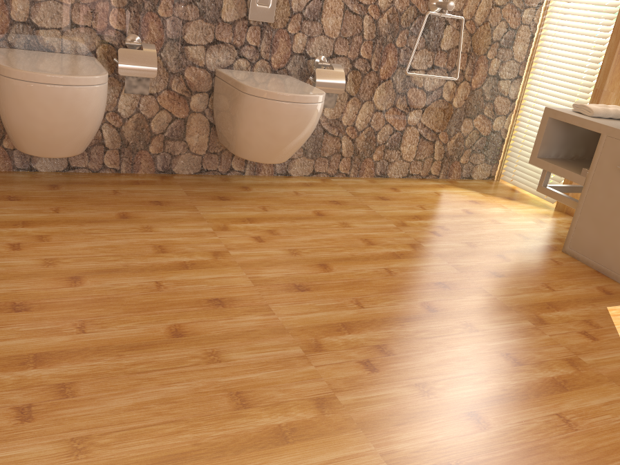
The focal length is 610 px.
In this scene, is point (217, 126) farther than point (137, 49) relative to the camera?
Yes

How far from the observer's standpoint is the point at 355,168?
326cm

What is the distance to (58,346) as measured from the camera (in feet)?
4.87

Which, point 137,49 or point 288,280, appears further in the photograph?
point 137,49

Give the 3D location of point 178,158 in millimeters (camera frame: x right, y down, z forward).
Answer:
(-608, -342, 2823)

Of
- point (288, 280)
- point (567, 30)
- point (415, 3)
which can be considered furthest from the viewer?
point (567, 30)

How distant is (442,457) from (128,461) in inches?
26.0

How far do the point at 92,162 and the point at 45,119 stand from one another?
593mm

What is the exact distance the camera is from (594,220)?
258cm

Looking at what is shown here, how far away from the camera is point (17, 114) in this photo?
207 centimetres

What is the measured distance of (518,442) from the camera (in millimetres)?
1432

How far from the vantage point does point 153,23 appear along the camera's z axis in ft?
8.36

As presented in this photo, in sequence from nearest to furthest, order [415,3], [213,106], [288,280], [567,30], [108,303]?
[108,303]
[288,280]
[213,106]
[415,3]
[567,30]

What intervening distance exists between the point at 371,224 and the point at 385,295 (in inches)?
26.3

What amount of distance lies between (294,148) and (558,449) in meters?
1.59

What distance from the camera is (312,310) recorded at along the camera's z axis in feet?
6.10

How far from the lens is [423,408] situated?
4.90 feet

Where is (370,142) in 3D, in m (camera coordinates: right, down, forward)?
(0.32, -0.47, 3.24)

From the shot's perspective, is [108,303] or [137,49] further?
[137,49]

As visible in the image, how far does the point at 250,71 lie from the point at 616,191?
1637mm

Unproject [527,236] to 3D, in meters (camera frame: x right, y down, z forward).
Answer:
(1.00, 0.02, 2.85)

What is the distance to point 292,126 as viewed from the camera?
247cm

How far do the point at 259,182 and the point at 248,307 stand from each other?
1.24m
